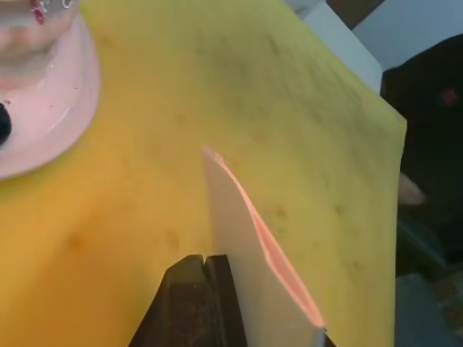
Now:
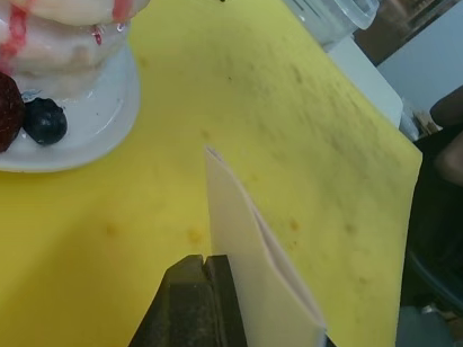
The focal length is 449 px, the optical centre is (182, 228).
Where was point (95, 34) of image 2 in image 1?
[34, 10]
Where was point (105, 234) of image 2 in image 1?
[69, 247]
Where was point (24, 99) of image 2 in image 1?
out of view
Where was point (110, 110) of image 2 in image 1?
[66, 101]
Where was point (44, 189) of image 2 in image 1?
out of view
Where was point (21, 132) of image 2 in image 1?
out of view
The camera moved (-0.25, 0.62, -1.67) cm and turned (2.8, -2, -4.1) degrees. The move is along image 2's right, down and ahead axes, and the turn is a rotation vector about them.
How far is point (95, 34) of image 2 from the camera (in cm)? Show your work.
In image 1: (34, 10)
Lens distortion: small
Corrected for the turn = (34, 10) rotated by (-2.8, 2, 4.1) degrees = (69, 29)
Parallax in x = 69 - 95 = -26 px
Pixels from centre = 69 - 182 = -113 px
Depth = (focal length * move right - pixels from centre * move ahead) / parallax = (449 * (-0.25) - (-113) * (-1.67)) / (-26) = (-112.25 - 188.71) / (-26) = -300.96 / (-26) = 11.6 cm
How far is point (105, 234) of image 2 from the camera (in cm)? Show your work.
In image 1: (69, 247)
Lens distortion: small
Corrected for the turn = (69, 247) rotated by (-2.8, 2, 4.1) degrees = (83, 261)
Parallax in y = 261 - 234 = 27 px
Pixels from centre = 261 - 228 = 33 px
Depth = (focal length * move down - pixels from centre * move ahead) / parallax = (449 * 0.62 - 33 * (-1.67)) / 27 = (278.38 - (-55.11)) / 27 = 333.49 / 27 = 12.4 cm
